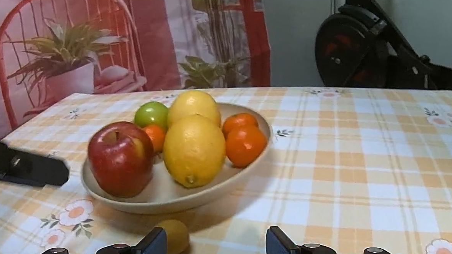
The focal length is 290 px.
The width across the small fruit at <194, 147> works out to 2.0 inches.
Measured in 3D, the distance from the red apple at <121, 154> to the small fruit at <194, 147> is 2.3 inches.
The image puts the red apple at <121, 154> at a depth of 8.8 inches.
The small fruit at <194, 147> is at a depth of 8.7 inches.
